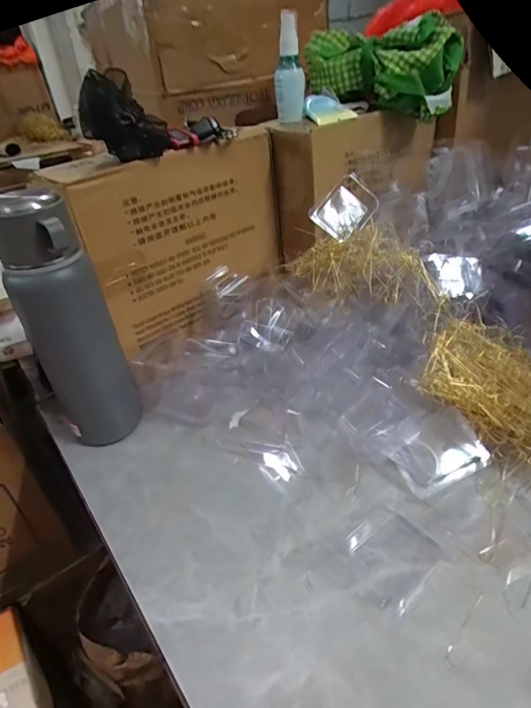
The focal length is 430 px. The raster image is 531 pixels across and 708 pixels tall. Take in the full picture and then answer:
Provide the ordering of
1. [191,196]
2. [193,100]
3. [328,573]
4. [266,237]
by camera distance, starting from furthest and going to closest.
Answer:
[193,100]
[266,237]
[191,196]
[328,573]

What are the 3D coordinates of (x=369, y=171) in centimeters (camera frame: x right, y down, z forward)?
(14.8, -25.9, 61.6)

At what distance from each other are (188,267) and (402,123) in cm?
38.4

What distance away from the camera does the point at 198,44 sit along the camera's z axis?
26.71 inches

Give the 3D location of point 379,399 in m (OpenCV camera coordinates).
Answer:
(0.122, 0.049, 0.466)

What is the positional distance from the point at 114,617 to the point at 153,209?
0.650 m

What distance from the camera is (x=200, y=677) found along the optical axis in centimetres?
31.2

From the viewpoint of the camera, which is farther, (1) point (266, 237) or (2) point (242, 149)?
(1) point (266, 237)

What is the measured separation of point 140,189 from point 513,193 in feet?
1.708

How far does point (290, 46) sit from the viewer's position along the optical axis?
0.543 m

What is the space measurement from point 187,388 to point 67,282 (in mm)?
202

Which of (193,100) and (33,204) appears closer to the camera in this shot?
(33,204)

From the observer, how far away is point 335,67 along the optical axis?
2.054ft

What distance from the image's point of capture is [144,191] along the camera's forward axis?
512 mm

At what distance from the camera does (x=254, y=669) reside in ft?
1.019

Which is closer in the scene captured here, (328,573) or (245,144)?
(328,573)

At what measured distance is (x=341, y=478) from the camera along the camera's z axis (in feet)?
1.440

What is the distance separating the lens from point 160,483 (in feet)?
1.498

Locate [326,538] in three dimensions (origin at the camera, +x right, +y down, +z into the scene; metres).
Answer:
(0.055, 0.165, 0.388)

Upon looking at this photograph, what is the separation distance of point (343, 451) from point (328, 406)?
0.188 ft

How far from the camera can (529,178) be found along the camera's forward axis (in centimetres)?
60.5

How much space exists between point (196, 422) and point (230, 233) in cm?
26.2

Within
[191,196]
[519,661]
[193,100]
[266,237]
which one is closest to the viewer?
[519,661]
